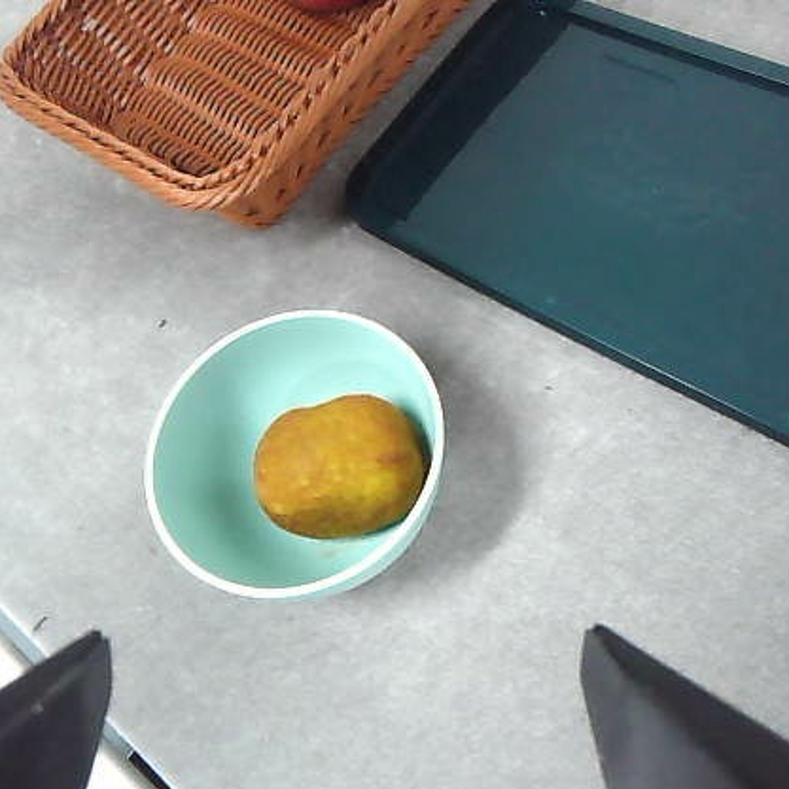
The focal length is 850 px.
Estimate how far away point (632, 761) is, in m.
0.104
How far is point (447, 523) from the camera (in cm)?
35.7
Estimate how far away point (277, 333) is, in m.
0.361
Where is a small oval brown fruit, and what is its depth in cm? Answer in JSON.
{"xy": [337, 466], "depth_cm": 32.8}
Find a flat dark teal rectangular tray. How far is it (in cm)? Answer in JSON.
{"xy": [672, 220], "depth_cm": 38.1}
